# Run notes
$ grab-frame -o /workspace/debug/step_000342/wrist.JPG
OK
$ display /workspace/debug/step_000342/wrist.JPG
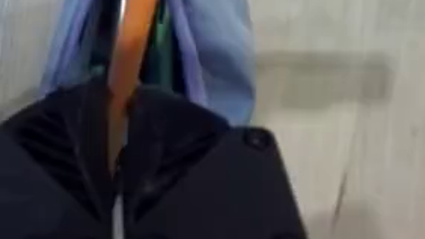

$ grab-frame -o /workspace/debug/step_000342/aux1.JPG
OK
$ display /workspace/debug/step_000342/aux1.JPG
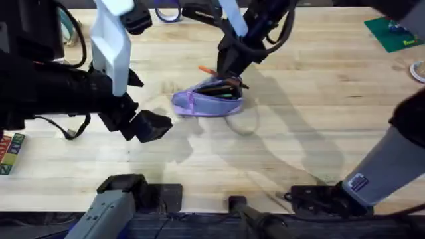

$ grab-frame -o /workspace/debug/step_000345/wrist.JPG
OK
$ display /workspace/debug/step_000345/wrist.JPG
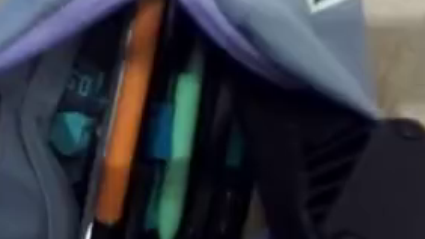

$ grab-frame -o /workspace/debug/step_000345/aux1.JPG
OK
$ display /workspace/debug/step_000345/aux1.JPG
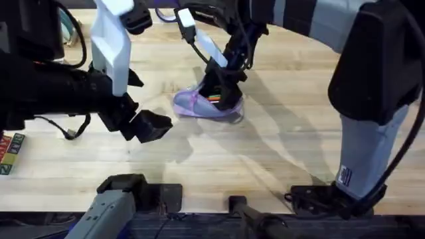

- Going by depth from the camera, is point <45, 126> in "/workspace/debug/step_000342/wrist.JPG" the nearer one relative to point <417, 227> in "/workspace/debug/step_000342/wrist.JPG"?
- yep
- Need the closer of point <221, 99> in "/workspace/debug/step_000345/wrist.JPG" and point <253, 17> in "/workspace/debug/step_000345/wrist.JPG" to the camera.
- point <253, 17> in "/workspace/debug/step_000345/wrist.JPG"
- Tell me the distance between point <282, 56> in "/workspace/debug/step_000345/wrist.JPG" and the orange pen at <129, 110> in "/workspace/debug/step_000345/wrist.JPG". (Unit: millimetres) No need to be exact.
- 61 mm
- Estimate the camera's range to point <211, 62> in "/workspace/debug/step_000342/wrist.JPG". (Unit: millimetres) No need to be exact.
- 257 mm
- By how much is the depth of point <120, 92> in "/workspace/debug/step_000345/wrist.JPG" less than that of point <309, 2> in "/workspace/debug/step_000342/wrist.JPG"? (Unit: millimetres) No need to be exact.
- 134 mm
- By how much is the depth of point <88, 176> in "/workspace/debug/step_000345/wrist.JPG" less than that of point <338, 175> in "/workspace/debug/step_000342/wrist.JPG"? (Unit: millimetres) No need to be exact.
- 139 mm
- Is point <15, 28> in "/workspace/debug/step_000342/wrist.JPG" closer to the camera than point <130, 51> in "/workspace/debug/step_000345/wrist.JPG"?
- nope
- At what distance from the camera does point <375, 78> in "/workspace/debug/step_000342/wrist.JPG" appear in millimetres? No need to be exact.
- 353 mm
